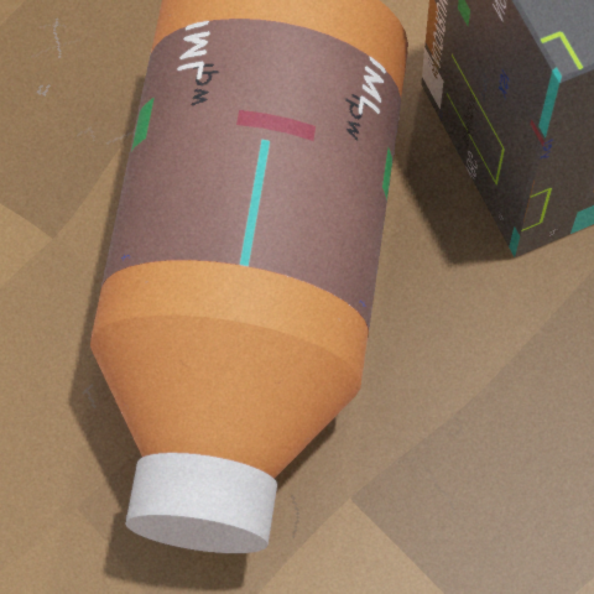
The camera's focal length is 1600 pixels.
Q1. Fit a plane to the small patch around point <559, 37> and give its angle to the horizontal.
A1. 0°

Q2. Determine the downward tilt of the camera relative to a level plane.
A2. 68°

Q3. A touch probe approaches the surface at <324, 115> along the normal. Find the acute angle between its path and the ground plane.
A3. 60°

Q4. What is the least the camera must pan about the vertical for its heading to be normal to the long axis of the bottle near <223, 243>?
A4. 82°

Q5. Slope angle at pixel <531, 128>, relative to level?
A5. 90°

